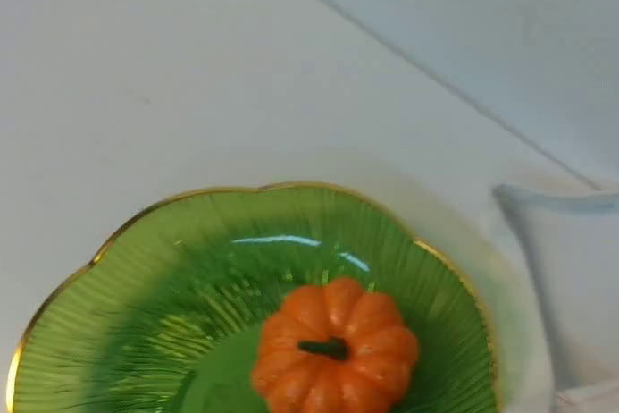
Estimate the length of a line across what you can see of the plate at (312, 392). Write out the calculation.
Real span ~ 24.1 cm
Edges: (7, 394), (493, 391)
Span in pixels = sqrt((493 - 7)**2 + (394 - 391)**2) = 486 px
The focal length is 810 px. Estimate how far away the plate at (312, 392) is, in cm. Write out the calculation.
Depth = focal length * real span / span in pixels = 810 * 24.1 / 486 = 40.2 cm
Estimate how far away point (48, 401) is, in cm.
40.3
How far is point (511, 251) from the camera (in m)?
0.443
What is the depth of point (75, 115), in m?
0.451
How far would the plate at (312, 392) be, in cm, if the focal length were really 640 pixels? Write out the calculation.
Depth = focal length * real span / span in pixels = 640 * 24.1 / 486 = 31.7 cm
